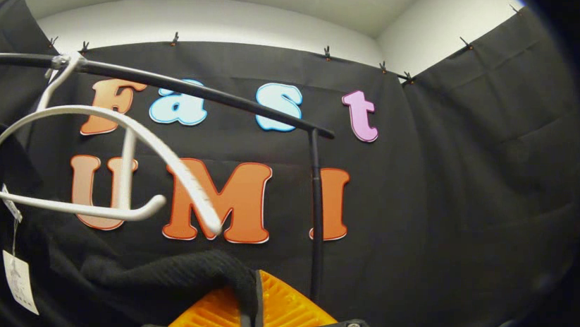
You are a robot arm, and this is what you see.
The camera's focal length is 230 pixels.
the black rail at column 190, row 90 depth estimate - 253mm.
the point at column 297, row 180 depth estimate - 794mm.
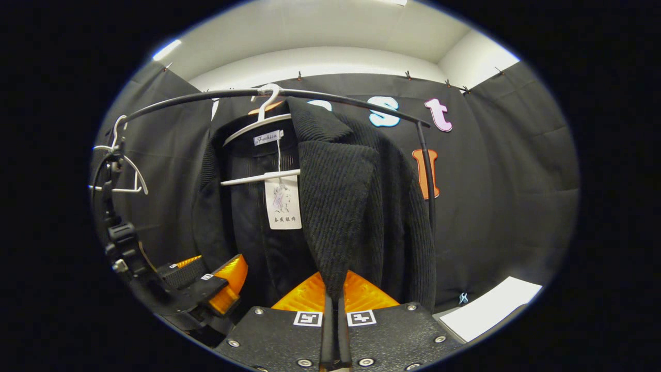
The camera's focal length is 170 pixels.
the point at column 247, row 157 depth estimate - 250mm.
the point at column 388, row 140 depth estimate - 164mm.
